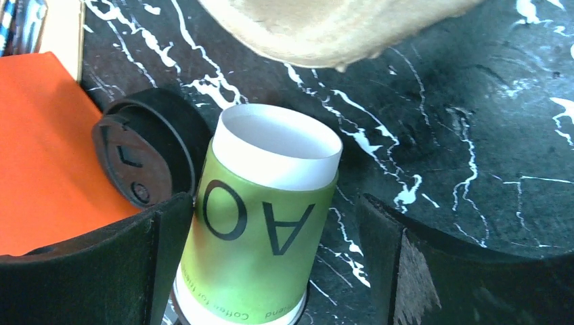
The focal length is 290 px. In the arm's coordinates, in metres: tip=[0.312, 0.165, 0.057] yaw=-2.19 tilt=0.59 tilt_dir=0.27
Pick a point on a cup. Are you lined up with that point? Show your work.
Cup: pixel (269, 174)
Where the gripper would land: (272, 200)
Error right in the picture ≈ 0.009 m
Error up in the picture ≈ 0.027 m
Picture right, in the arm's axes = (cos(yaw), sin(yaw)) = (cos(-2.19), sin(-2.19)) = (-0.580, -0.814)
Picture up, in the arm's axes = (-sin(yaw), cos(yaw)) = (0.814, -0.580)
Move = error right × picture right + error up × picture up = 0.009 × (-0.580, -0.814) + 0.027 × (0.814, -0.580) = (0.017, -0.023) m
Target = tip + move = (0.312, 0.165) + (0.017, -0.023) = (0.329, 0.142) m
Distance to move = √(0.017² + (-0.023)²) = 0.029 m
Lined up (within 0.02 m)? 0.029 ≥ 0.02, so no
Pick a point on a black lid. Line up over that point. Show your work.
Black lid: pixel (150, 132)
Where the gripper would land: (272, 200)
Error right in the picture ≈ -0.090 m
Error up in the picture ≈ 0.017 m
Picture right, in the arm's axes = (cos(yaw), sin(yaw)) = (cos(-2.19), sin(-2.19)) = (-0.580, -0.814)
Picture up, in the arm's axes = (-sin(yaw), cos(yaw)) = (0.814, -0.580)
Move = error right × picture right + error up × picture up = -0.090 × (-0.580, -0.814) + 0.017 × (0.814, -0.580) = (0.066, 0.063) m
Target = tip + move = (0.312, 0.165) + (0.066, 0.063) = (0.378, 0.228) m
Distance to move = √(0.066² + 0.063²) = 0.091 m
Lined up already (within 0.02 m)? 0.091 ≥ 0.02, so no
